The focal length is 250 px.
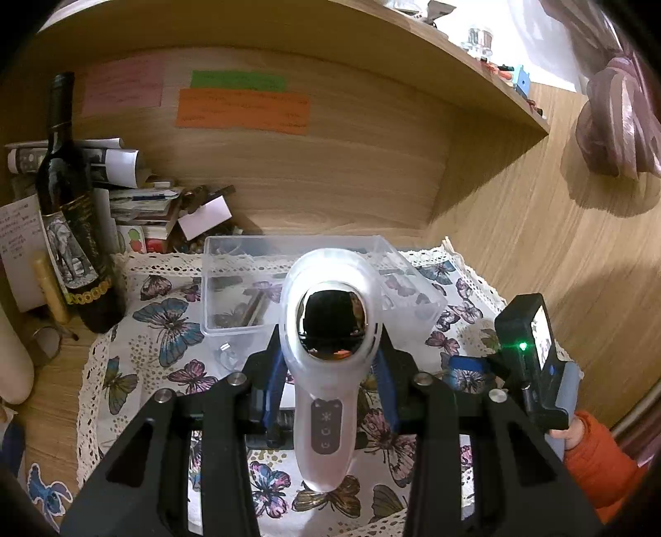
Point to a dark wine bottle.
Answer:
(72, 215)

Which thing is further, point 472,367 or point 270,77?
point 270,77

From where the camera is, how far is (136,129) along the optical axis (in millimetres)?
252

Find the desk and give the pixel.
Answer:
[558, 256]

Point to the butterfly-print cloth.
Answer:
(157, 326)

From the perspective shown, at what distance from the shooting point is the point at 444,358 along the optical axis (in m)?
0.295

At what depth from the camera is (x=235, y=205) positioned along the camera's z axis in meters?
0.390

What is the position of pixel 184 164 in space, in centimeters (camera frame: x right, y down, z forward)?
(-22.4, -15.6, 31.9)

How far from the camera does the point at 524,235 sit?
1.103 feet

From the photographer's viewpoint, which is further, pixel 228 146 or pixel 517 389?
pixel 228 146

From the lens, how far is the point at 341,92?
34.1 cm

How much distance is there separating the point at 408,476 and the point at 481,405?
0.566ft

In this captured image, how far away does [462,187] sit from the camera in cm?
45.5

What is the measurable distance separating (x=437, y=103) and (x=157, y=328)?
59.0 cm

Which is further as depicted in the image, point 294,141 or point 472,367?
point 294,141

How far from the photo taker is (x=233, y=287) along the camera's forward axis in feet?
1.083

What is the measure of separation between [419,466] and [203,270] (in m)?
0.246

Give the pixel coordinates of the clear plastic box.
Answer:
(231, 285)

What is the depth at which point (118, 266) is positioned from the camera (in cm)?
23.6

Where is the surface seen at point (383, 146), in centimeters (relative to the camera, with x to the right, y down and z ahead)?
(9.6, -22.0, 42.3)

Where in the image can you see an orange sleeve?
(599, 463)

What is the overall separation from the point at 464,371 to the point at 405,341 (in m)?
0.093
